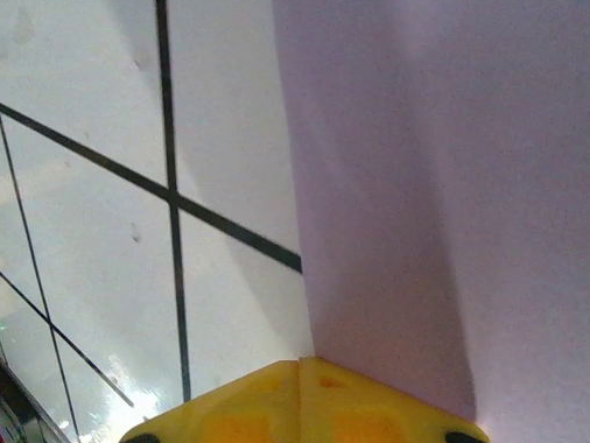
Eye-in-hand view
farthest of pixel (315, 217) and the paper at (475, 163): Pixel (315, 217)
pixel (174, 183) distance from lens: 4 in
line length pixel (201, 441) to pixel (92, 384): 6 in
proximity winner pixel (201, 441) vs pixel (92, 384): Pixel (201, 441)
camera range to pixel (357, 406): 3 in
